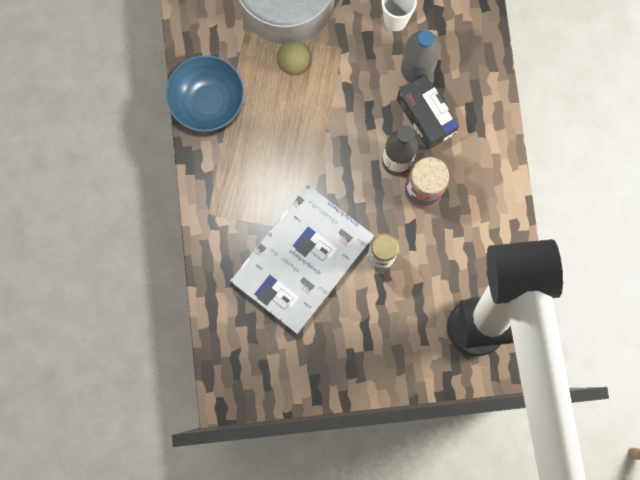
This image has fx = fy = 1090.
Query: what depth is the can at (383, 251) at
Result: Approx. 2.01m.
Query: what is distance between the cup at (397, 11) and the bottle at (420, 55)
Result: Approx. 0.20m.
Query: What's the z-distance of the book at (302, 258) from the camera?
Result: Approx. 2.12m.
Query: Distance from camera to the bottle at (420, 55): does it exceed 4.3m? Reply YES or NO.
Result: NO.
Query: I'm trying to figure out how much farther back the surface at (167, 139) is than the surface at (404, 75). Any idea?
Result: Approx. 0.63m.
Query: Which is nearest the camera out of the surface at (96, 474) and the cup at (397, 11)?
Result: The cup at (397, 11).
